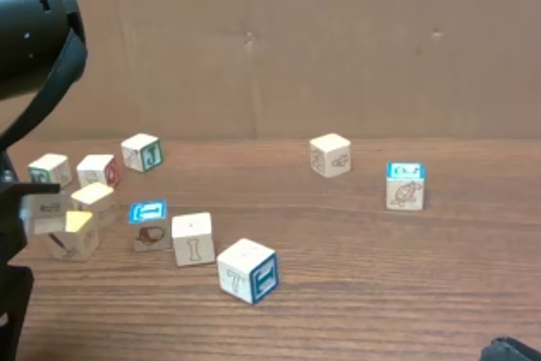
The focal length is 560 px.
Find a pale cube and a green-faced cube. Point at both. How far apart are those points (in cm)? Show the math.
Pale cube: at (248, 258), depth ~ 39.0 cm
Green-faced cube: at (141, 150), depth ~ 59.5 cm
Offset in the image plane ~ 12.7 cm
Depth offset = 59.5 - 39.0 = 20.5 cm
Straight-line distance = sqrt(offset in the image plane**2 + depth offset**2) = sqrt(12.7**2 + 20.5**2) = 24.1 cm
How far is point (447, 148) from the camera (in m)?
0.57
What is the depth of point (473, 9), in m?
0.53
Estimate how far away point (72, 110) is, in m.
0.72
